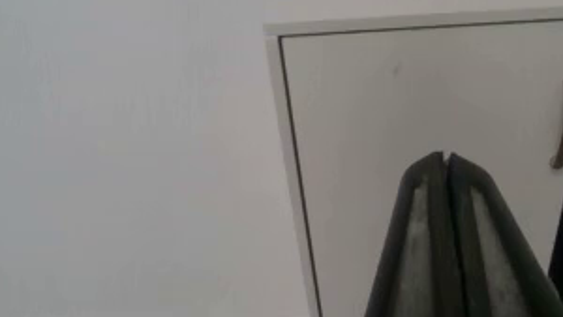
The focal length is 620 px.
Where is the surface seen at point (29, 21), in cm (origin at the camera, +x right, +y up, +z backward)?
(-28.7, 15.8, -79.2)

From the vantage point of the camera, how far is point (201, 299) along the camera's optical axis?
1.08m

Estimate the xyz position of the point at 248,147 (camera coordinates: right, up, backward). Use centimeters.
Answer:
(-4.2, 1.5, -88.4)

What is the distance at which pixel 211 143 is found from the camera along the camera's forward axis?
88.4 cm

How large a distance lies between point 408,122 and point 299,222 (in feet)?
0.44

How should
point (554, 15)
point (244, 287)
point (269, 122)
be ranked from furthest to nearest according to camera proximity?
point (244, 287), point (269, 122), point (554, 15)

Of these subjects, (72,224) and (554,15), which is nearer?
(554,15)

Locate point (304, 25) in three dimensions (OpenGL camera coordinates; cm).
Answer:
(1.9, 9.4, -44.8)

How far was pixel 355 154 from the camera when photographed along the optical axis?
517mm

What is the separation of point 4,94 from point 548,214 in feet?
2.23

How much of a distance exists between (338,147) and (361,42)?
0.312 ft

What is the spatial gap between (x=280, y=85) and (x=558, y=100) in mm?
230

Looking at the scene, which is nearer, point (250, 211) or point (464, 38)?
point (464, 38)

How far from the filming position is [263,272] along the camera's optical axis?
104.0 cm

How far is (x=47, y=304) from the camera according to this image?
1.09 meters

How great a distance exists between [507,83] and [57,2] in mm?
539

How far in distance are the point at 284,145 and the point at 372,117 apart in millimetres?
74

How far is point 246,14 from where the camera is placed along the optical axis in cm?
76.7

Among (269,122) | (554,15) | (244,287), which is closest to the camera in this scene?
(554,15)

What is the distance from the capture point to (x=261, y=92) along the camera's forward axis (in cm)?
82.5

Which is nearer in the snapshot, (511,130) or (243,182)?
(511,130)

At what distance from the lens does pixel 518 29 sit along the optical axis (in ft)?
1.47

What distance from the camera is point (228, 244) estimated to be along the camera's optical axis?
3.284ft
